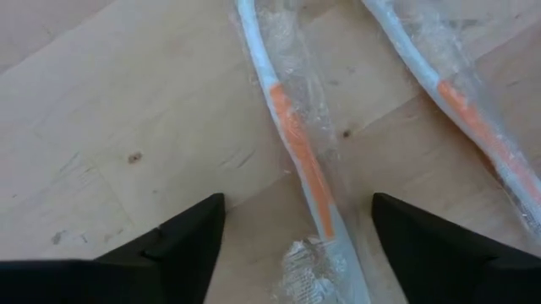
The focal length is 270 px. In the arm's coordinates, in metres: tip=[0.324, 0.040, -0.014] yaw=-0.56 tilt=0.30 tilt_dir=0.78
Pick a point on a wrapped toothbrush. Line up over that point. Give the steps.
Wrapped toothbrush: pixel (291, 138)
Going straight down, the gripper lands at: (298, 202)
Offset right in the picture ≈ -0.004 m
Offset up in the picture ≈ 0.026 m
Picture right, in the arm's axes = (cos(yaw), sin(yaw)) = (cos(-0.56), sin(-0.56)) = (0.847, -0.531)
Picture up, in the arm's axes = (-sin(yaw), cos(yaw)) = (0.531, 0.847)
Move = offset right × picture right + offset up × picture up = -0.004 × (0.847, -0.531) + 0.026 × (0.531, 0.847) = (0.010, 0.024) m
Goal = tip + move = (0.324, 0.040) + (0.010, 0.024) = (0.334, 0.064) m
Distance to move = √(0.010² + 0.024²) = 0.026 m
Lined up before the move (within 0.02 m)? 0.026 ≥ 0.02, so no
